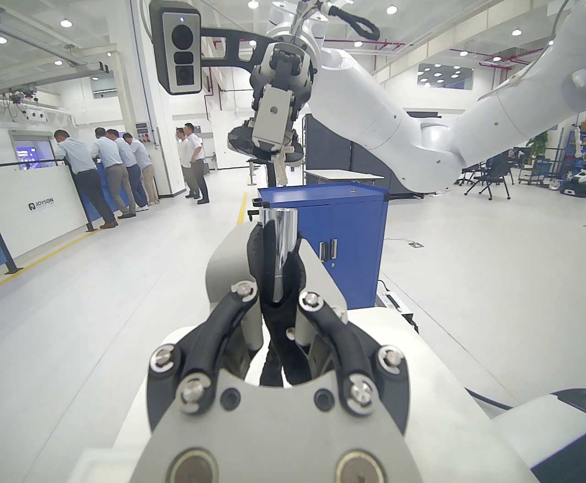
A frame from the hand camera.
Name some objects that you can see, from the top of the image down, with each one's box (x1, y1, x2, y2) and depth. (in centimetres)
black partition panel: [304, 114, 420, 198]; 409.8 cm
black office chair: [464, 155, 512, 200]; 396.9 cm
blue metal cabinet: [73, 163, 128, 221]; 355.6 cm
blue metal cabinet: [259, 183, 388, 309]; 108.8 cm

